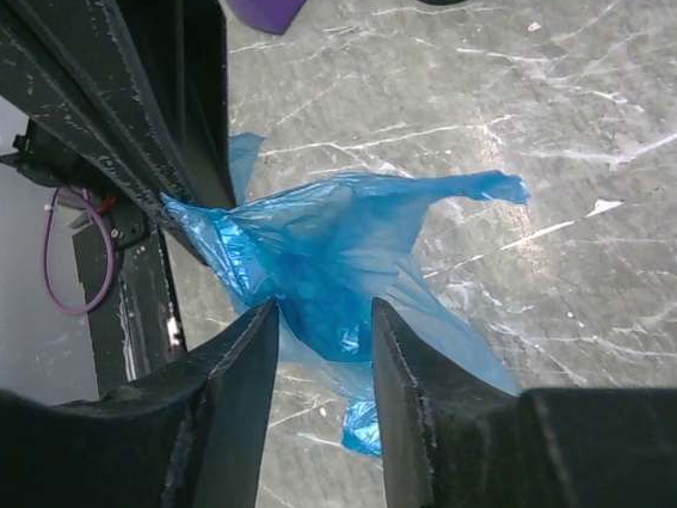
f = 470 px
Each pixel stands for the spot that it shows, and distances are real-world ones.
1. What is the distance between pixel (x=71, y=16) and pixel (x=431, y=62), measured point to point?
Approximately 41.2 cm
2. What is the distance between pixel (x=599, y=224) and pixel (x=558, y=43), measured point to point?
Approximately 16.6 cm
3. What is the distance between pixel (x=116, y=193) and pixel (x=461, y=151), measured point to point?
Approximately 40.2 cm
